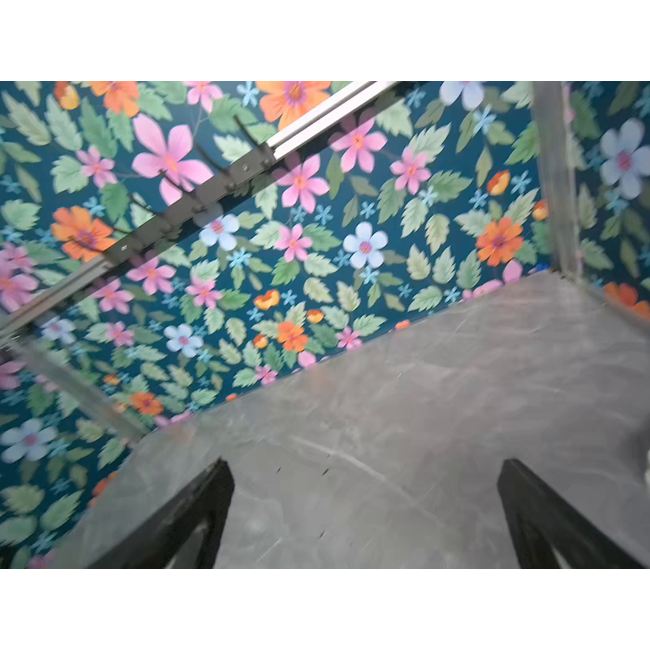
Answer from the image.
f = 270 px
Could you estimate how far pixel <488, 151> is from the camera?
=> 16.8 inches.
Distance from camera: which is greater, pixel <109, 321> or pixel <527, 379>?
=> Pixel <109, 321>.
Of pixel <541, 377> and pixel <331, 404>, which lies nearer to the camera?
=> Pixel <541, 377>.
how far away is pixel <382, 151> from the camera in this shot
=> 18.1 inches.
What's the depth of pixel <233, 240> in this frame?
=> 23.1 inches.
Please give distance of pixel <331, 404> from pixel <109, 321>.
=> 22.9 inches.
